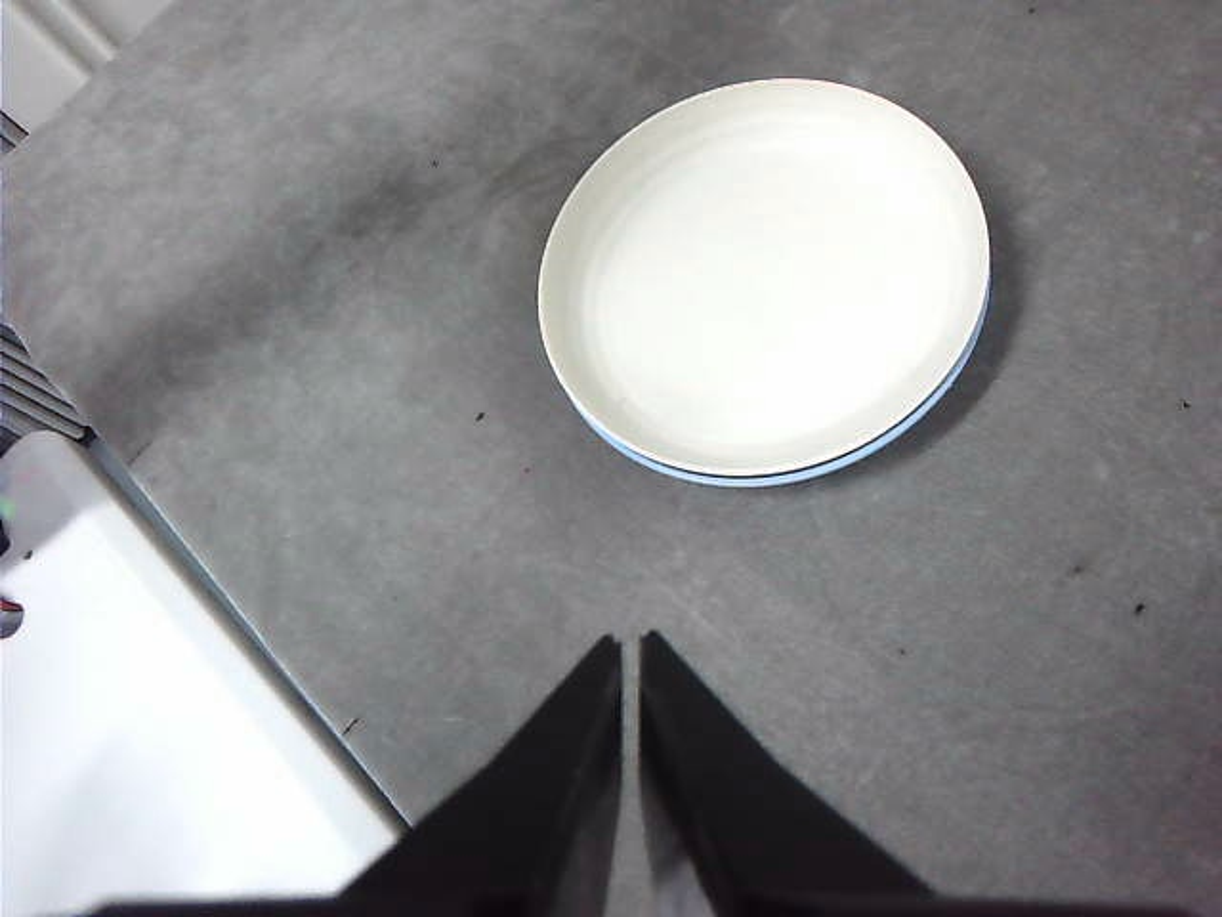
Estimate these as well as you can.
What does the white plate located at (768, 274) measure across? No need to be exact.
Around 8 inches, I'd say.
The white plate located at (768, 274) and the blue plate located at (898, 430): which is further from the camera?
The white plate is farther.
